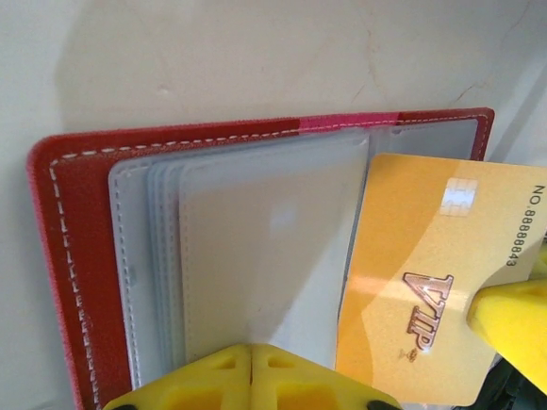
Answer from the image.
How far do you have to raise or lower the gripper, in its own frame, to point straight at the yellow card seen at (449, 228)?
Shift 24mm up.
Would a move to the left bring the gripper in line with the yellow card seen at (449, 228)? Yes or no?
no
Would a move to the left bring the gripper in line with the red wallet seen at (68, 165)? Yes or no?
yes
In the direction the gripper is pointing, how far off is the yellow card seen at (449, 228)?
28mm ahead.
